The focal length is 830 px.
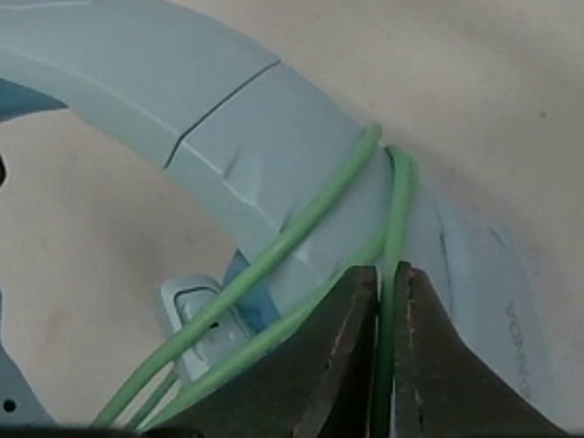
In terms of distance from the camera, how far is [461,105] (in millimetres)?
283

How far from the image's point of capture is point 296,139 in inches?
6.44

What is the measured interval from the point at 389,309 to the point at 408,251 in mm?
42

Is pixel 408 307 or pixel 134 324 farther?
pixel 134 324

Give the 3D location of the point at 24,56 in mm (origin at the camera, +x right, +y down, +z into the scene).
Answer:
(-52, -32, 173)

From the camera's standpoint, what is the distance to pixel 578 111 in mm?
259

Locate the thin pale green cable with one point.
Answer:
(393, 217)

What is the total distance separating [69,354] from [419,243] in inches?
10.03

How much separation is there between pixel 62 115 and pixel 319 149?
260mm

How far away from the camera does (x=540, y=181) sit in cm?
26.5

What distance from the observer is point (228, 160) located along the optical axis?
0.16m

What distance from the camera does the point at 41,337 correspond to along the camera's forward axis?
1.299ft

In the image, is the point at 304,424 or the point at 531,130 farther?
the point at 531,130

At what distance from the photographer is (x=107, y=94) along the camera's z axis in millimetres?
164

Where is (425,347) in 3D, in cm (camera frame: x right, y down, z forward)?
(1.7, 1.6, 10.4)

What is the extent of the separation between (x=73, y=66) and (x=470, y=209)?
0.15 meters

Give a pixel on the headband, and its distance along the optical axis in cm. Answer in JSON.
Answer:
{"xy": [166, 100], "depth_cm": 16.2}

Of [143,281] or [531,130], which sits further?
[143,281]

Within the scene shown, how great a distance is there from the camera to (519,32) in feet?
0.89
